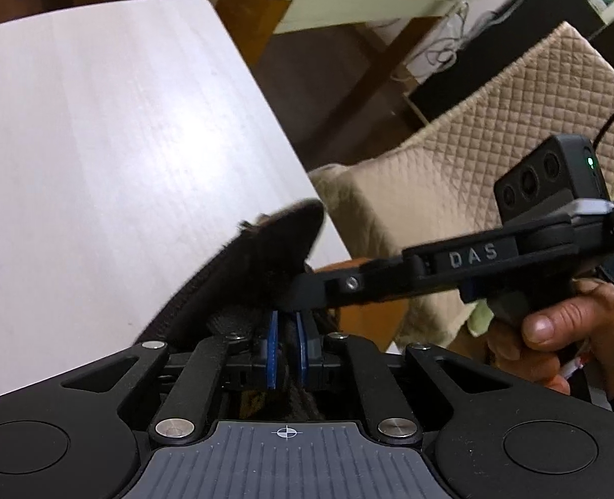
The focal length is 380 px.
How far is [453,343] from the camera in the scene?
1.31 m

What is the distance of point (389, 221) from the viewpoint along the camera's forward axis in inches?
30.06

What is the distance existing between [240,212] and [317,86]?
128.7 centimetres

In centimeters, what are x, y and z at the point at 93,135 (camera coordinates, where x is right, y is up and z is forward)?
(-19.2, 10.1, 29.3)

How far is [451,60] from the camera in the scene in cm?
122.6

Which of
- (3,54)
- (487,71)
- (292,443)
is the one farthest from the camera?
(487,71)

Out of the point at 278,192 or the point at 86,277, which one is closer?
the point at 86,277

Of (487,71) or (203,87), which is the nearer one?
(203,87)

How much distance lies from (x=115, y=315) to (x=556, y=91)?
94.6cm

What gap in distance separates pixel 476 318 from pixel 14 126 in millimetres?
1468

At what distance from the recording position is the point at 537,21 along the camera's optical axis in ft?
3.12

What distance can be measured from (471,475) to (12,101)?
404mm

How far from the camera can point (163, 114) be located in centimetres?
33.6

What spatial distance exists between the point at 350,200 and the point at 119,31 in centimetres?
53.7

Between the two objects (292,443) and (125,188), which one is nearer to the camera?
(292,443)

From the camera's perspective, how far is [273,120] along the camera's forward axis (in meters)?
0.40

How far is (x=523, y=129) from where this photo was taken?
77.7 centimetres

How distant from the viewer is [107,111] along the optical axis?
1.004ft

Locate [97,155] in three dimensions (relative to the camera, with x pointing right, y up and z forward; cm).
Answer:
(-18.4, 8.1, 29.1)

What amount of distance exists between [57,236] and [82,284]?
44 millimetres

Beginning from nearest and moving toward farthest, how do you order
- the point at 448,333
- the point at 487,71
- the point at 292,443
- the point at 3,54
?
the point at 292,443, the point at 3,54, the point at 448,333, the point at 487,71

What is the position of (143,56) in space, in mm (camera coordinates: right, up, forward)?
(-174, 206, 342)

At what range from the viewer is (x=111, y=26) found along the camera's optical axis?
1.083 ft
